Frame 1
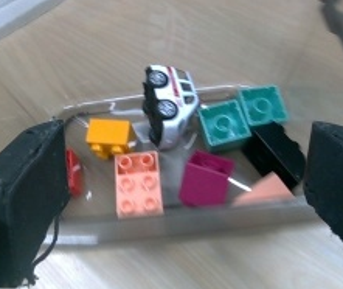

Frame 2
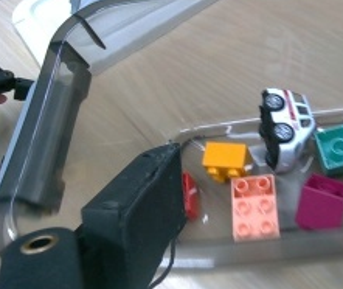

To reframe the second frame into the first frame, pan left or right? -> right
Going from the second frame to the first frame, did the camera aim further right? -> yes
